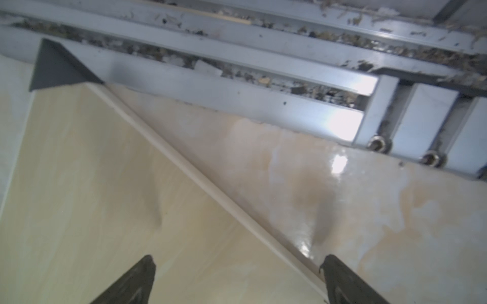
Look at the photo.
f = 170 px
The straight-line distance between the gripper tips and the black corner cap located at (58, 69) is 6 inches.
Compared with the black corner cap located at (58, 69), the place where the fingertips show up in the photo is lower.
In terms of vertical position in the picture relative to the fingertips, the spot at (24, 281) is further down.
